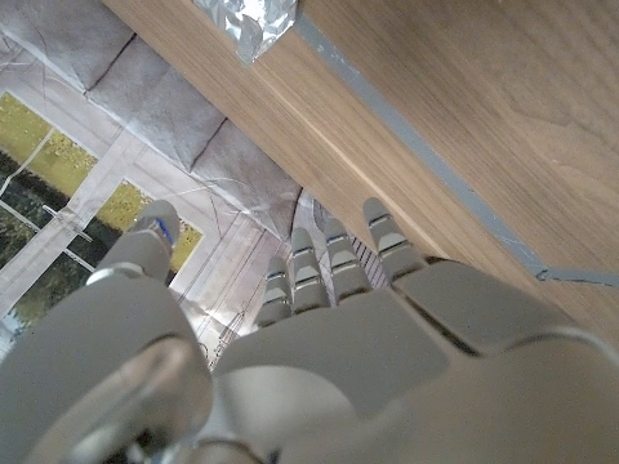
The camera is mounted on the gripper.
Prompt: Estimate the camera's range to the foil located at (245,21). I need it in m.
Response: 0.237m from the camera.

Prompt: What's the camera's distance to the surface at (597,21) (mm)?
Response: It's 144mm away.

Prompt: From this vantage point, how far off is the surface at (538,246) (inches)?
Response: I'd estimate 11.1in.

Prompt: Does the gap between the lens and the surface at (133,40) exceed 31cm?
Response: yes

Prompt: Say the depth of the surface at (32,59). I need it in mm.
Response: About 377mm.

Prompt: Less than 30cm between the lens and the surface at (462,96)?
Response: yes

